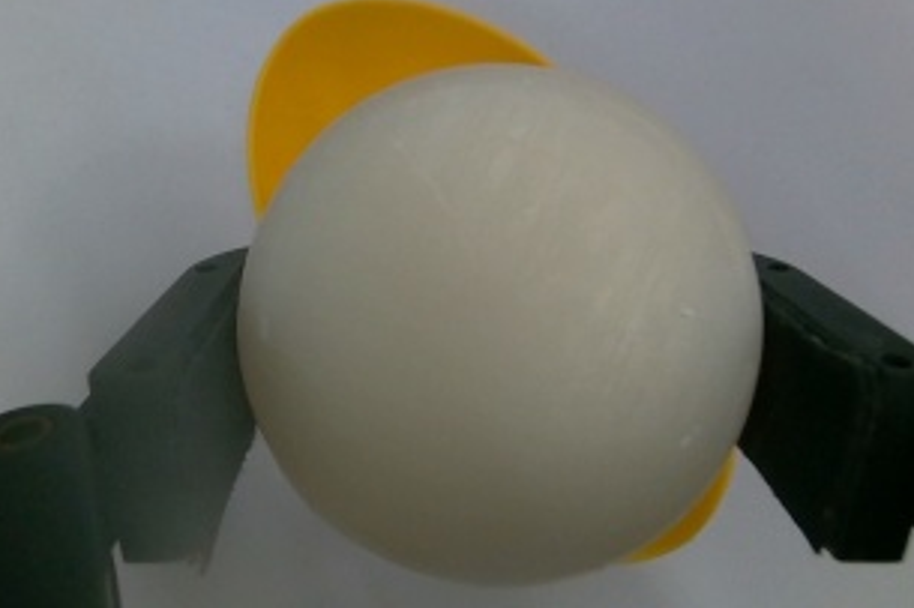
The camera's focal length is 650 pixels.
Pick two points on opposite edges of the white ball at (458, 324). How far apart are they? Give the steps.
Physical size ≈ 5.9 cm
Opposite edges: (241, 324), (759, 324)
Size in the image = 759 - 241 = 518 px
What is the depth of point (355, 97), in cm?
14.9
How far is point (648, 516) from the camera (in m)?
0.07
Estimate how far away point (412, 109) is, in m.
0.07
